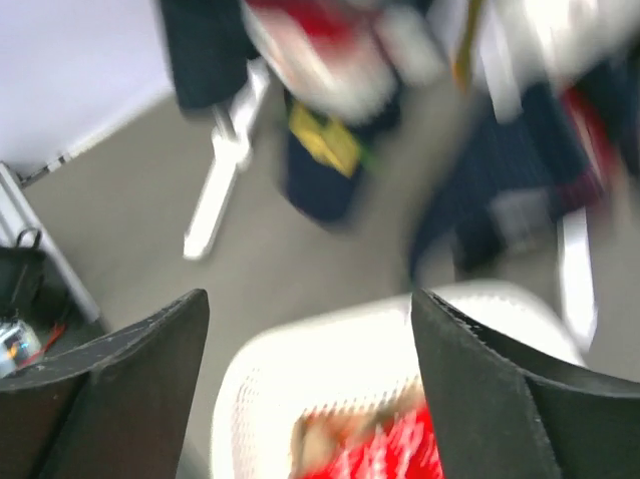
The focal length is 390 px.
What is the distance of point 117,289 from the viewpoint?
1.790ft

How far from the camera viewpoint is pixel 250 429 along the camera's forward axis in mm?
429

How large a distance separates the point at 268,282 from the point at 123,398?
0.460 meters

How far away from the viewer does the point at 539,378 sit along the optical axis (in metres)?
0.069

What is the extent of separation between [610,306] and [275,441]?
44.8cm

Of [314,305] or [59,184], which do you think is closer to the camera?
[314,305]

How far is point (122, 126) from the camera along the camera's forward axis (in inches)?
26.82

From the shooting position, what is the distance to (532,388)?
0.218 feet

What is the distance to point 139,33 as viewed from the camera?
0.668m

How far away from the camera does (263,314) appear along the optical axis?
20.46 inches

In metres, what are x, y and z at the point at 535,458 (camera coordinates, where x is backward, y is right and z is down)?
(-0.067, 0.037, 0.038)

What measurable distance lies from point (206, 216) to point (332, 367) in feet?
0.905

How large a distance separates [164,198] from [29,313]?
234mm

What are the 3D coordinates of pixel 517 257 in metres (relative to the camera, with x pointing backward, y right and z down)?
(-0.534, 0.269, 0.024)

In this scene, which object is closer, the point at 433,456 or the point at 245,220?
the point at 433,456

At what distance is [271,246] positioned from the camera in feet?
1.846

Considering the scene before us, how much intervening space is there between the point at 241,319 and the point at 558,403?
487mm

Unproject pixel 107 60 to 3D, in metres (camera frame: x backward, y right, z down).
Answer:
(-0.660, -0.359, -0.303)

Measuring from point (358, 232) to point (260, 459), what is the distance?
312mm

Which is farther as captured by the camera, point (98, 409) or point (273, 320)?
point (273, 320)

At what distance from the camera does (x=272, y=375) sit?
45.6cm

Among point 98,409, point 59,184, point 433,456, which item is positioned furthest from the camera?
point 59,184

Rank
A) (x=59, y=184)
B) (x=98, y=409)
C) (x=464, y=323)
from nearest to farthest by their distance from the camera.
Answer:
1. (x=98, y=409)
2. (x=464, y=323)
3. (x=59, y=184)
